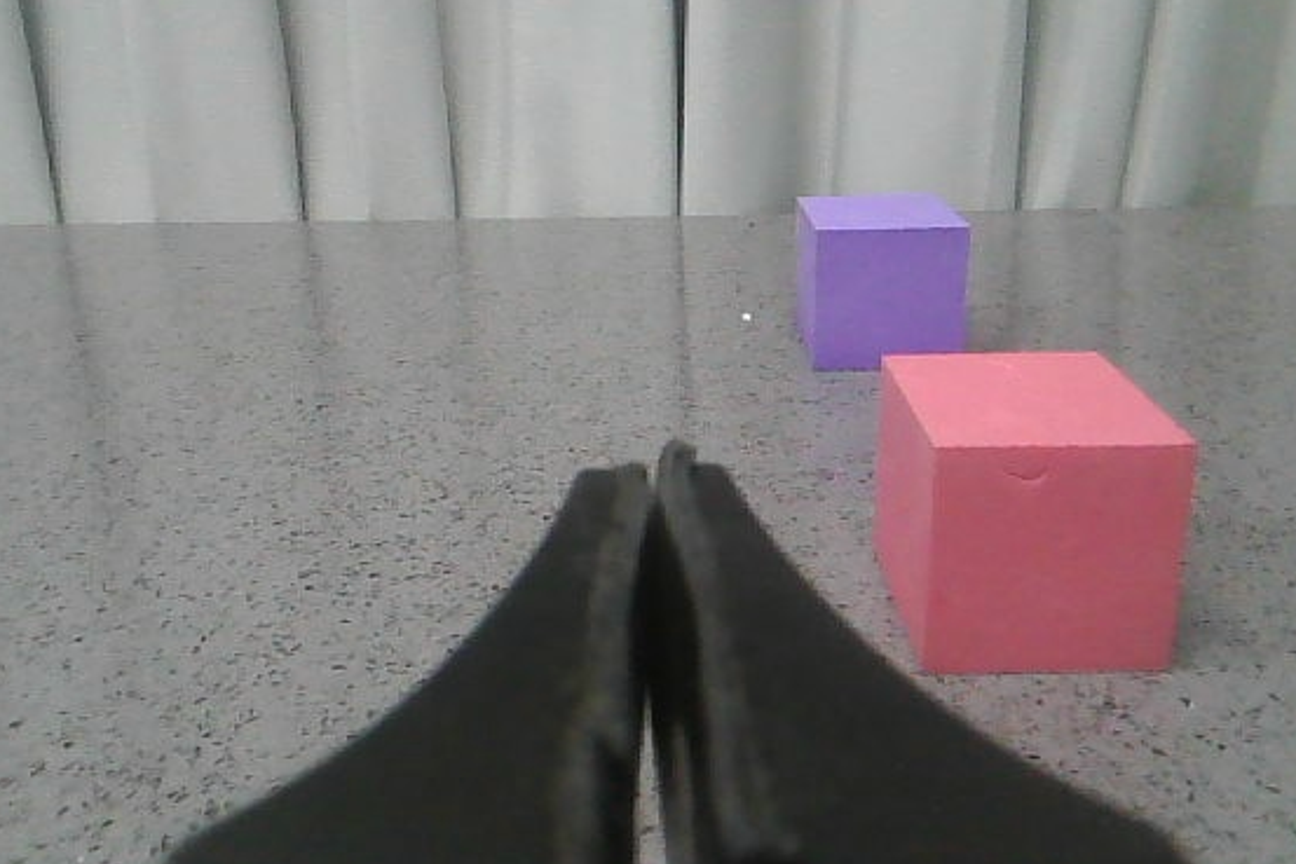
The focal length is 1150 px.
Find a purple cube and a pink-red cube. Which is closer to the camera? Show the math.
Purple cube: pixel (884, 258), depth ≈ 45.5 cm
Pink-red cube: pixel (1034, 478), depth ≈ 26.3 cm
Compare the depths: 26.3 < 45.5
Closer to the camera: pink-red cube
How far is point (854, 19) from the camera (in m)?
0.697
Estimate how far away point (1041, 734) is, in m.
0.257
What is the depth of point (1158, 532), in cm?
26.7
